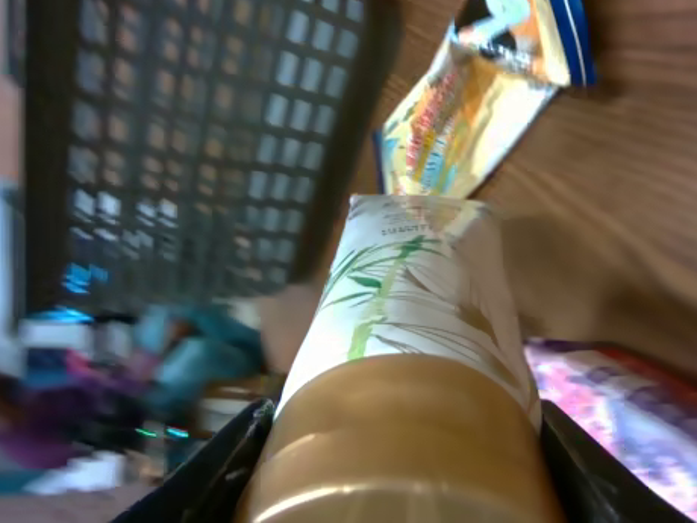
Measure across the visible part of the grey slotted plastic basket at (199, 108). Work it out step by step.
Real span ≈ 27.0 cm
Edges: (25, 145), (359, 145)
Apparent span = 359 − 25 = 334 px
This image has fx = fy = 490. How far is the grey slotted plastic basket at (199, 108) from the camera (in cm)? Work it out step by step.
Distance = focal length × real span ÷ apparent span = 490 × 27.0 ÷ 334 = 39.6 cm
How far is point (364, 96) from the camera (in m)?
0.465
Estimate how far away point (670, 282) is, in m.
0.224
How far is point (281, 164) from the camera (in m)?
0.460
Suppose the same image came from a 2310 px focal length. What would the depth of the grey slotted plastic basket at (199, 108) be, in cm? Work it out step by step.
Distance = focal length × real span ÷ apparent span = 2310 × 27.0 ÷ 334 = 186.7 cm
